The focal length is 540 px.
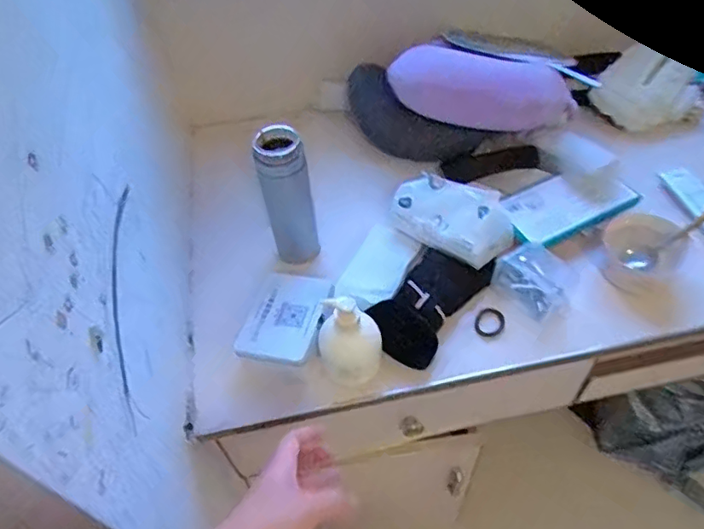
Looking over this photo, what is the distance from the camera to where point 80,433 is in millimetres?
388

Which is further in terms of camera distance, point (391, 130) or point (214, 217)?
point (391, 130)

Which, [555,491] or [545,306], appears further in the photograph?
[555,491]

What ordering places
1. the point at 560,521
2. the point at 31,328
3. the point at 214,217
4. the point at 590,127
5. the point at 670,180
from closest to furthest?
the point at 31,328
the point at 214,217
the point at 670,180
the point at 590,127
the point at 560,521

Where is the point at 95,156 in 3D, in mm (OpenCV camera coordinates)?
(-254, -107, 538)

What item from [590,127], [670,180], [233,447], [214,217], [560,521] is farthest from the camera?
[560,521]

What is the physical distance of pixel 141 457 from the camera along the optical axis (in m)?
0.490

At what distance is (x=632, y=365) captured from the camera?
30.90 inches

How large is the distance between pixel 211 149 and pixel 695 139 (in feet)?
2.977

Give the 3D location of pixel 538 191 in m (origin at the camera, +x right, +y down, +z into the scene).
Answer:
(0.284, -0.111, 0.826)

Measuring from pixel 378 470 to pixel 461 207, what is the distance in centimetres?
92.3

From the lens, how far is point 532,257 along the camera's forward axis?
75.4cm

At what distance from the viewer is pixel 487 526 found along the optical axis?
1419 millimetres

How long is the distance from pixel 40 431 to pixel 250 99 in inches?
36.06

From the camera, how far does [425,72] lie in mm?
887

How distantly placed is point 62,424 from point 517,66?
0.818 meters

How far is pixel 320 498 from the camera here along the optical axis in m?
0.376

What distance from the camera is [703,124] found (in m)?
0.941

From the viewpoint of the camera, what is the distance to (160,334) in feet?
2.058

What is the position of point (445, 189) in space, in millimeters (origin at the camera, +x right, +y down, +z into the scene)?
(134, -107, 781)

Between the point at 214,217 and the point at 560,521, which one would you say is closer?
the point at 214,217

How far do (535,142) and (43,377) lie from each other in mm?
800

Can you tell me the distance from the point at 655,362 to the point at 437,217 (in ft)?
1.248
